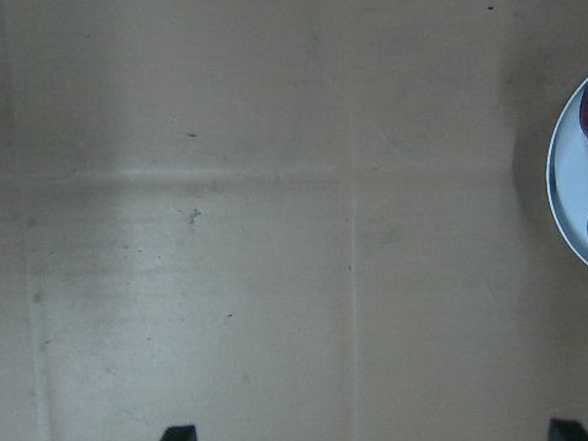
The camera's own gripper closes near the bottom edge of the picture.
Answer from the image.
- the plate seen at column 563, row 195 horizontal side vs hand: right
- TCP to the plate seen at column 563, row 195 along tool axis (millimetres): 281
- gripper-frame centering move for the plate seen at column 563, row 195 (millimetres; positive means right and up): [166, 54]
